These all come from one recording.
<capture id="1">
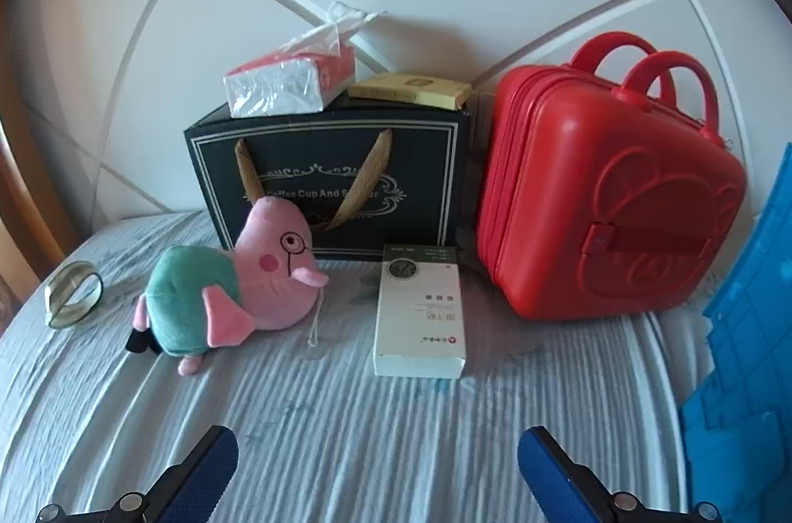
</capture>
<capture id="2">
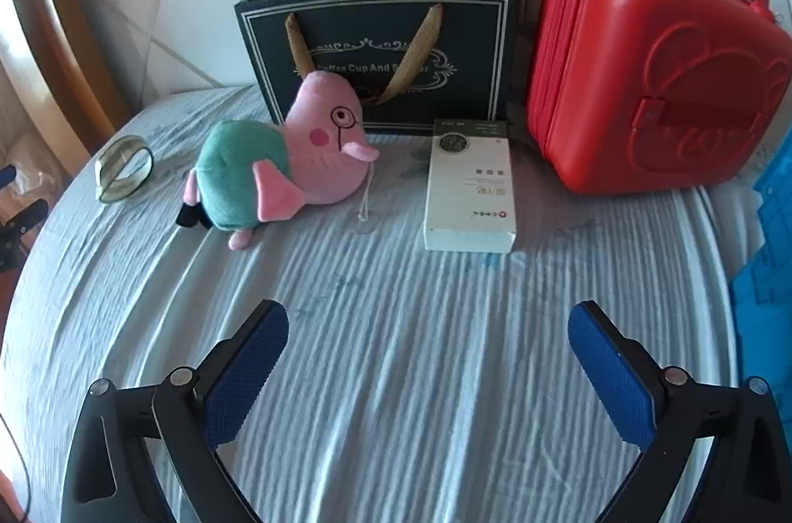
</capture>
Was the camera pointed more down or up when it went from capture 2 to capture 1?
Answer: up
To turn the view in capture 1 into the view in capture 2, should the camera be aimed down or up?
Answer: down
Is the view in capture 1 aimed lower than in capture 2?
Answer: no
